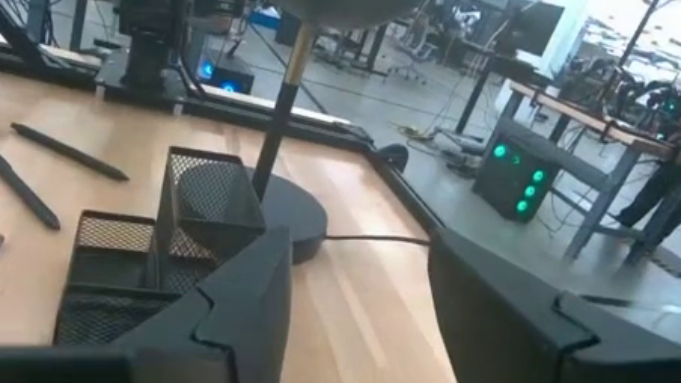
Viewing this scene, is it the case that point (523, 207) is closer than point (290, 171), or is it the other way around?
point (290, 171)

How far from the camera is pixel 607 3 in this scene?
4020mm

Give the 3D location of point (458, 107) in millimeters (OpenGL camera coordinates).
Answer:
(1100, 786, -4671)

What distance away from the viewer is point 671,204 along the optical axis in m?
3.63

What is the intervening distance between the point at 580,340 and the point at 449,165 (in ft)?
14.02

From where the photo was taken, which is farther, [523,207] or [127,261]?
[523,207]

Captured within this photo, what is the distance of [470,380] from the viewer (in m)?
0.09

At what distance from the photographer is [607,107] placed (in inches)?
117.38

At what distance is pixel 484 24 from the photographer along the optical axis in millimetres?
4567

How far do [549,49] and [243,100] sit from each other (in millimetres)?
3653

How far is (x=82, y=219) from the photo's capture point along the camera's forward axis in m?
0.36

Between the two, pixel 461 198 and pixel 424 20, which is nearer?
pixel 461 198

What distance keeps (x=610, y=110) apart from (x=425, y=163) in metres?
1.42

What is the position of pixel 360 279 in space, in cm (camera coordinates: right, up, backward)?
(1.9, -8.4, -47.6)

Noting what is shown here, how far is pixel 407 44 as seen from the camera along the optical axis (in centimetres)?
504.9

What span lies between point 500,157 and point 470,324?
11.950 feet

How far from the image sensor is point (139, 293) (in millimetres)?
295
